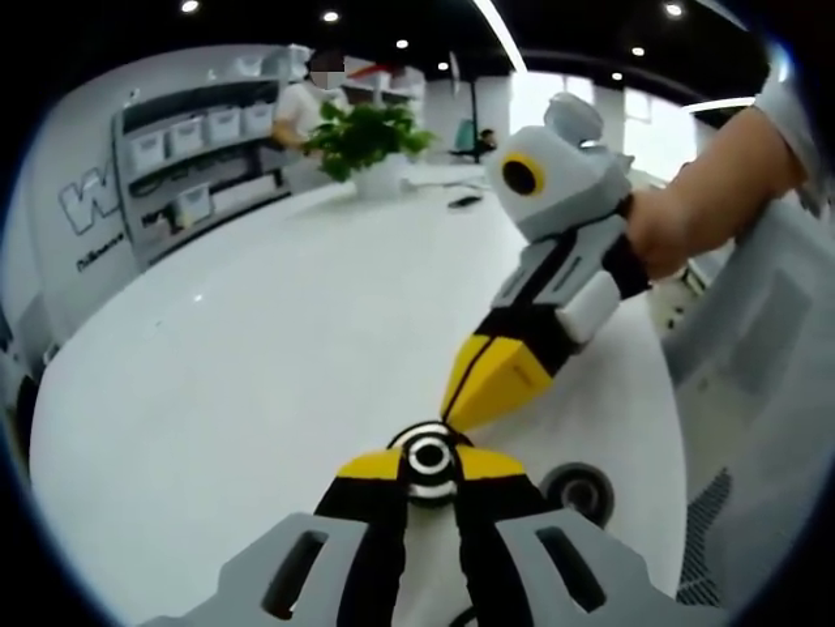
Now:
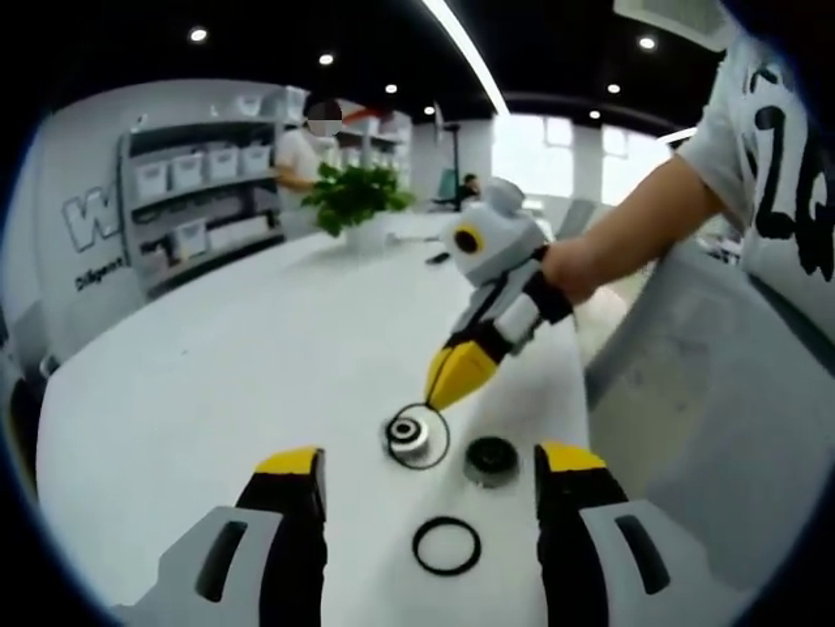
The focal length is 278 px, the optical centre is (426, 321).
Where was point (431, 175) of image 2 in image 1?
[447, 128]
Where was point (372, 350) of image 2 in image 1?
[383, 311]
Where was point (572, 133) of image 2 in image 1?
[593, 94]
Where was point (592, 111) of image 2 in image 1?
[615, 73]
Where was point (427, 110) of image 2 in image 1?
[441, 66]
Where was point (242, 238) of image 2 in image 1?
[248, 198]
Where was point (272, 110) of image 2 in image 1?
[274, 69]
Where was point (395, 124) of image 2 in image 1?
[408, 80]
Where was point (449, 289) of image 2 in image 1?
[477, 236]
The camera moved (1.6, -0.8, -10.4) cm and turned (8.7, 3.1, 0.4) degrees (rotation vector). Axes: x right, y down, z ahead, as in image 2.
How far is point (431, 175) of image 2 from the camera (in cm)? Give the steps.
Same point in image 1: (447, 128)
Lens distortion: too large to triangulate
Depth ≈ 474.0 cm
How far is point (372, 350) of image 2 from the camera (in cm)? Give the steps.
Same point in image 1: (383, 311)
Lens distortion: small
Without the rotation = (383, 311) rotated by (-8.7, -3.1, -0.4) degrees = (367, 354)
Shift in x = 367 − 372 = -5 px, too small to triangulate
Depth ≈ 36.2 cm
